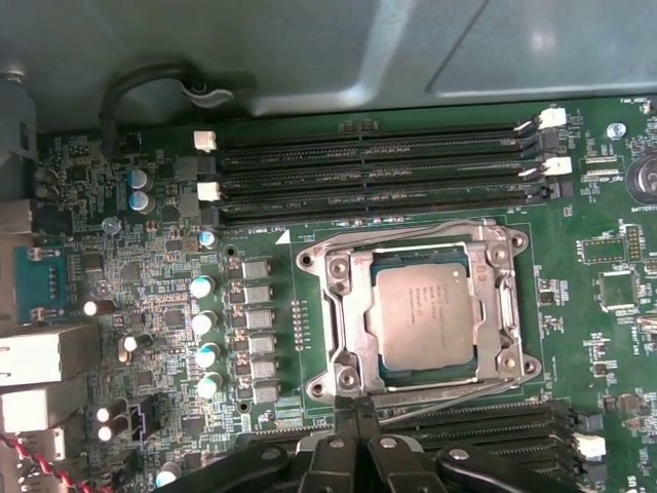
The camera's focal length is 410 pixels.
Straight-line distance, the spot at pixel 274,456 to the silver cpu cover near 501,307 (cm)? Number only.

11.8

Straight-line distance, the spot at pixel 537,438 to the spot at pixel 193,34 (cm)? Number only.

20.3

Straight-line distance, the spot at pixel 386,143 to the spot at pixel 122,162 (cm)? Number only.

11.4

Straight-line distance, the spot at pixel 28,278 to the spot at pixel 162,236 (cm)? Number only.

5.4

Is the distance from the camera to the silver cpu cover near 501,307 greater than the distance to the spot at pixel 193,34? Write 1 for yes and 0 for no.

1

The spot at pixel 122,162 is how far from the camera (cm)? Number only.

17.4

